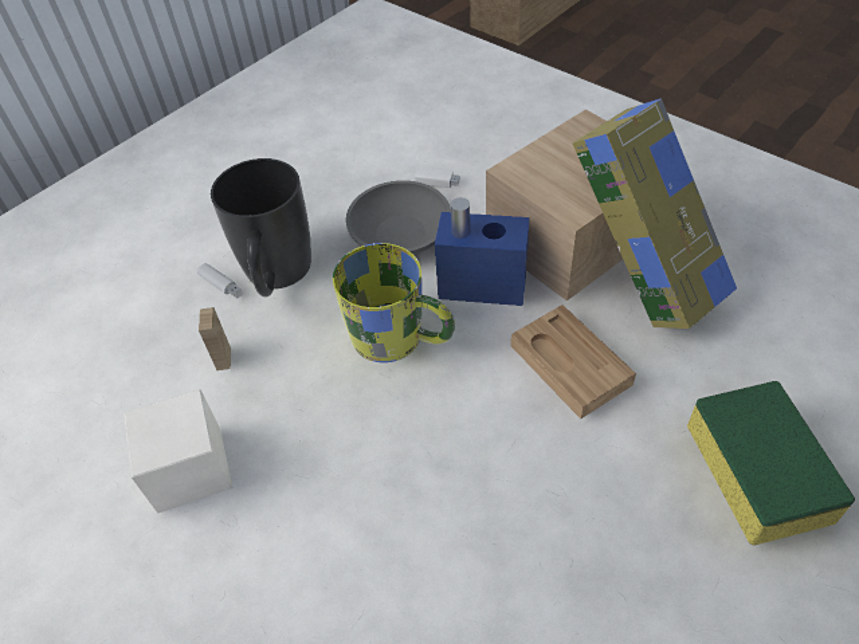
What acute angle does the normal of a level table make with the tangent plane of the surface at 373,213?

56°

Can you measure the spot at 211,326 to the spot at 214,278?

109 millimeters

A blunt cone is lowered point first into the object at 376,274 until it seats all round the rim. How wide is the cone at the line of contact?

68 millimeters

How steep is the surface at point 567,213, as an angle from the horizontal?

1°

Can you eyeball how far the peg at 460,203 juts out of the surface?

31 millimeters

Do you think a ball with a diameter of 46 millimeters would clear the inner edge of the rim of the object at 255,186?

yes

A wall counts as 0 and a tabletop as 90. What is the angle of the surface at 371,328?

3°

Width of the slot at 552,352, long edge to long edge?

19 millimeters

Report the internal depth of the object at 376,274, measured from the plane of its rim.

71 millimeters

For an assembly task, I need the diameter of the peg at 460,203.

16 millimeters

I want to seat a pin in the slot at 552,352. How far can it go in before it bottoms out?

7 millimeters

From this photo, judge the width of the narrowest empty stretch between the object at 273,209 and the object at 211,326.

39 millimeters

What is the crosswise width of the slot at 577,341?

12 millimeters

